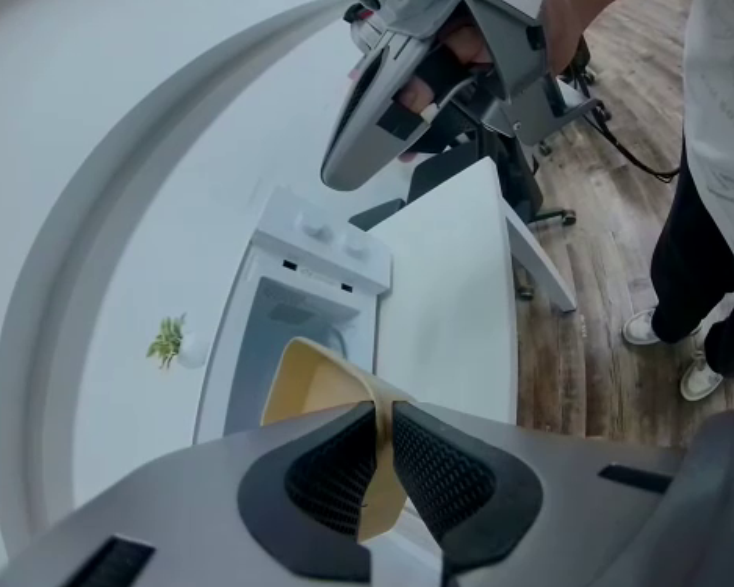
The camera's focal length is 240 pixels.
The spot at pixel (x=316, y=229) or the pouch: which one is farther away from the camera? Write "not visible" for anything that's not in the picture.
not visible
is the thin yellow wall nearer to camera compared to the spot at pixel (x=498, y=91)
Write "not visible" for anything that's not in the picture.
no
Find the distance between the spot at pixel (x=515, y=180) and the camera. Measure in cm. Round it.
56 cm
